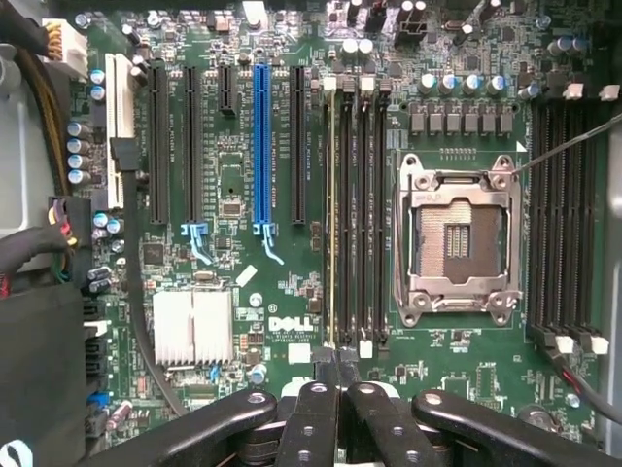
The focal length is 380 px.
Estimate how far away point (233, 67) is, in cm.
22.7
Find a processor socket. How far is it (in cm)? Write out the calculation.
Pixel: (457, 218)
Edges: (457, 170), (457, 311)
Apparent size = 311 - 170 = 141 px
True size ≈ 8.5 cm
Distance = focal length * true size / apparent size = 380 * 8.5 / 141 = 22.9 cm
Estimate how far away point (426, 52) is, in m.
0.228
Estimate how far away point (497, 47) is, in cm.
22.8
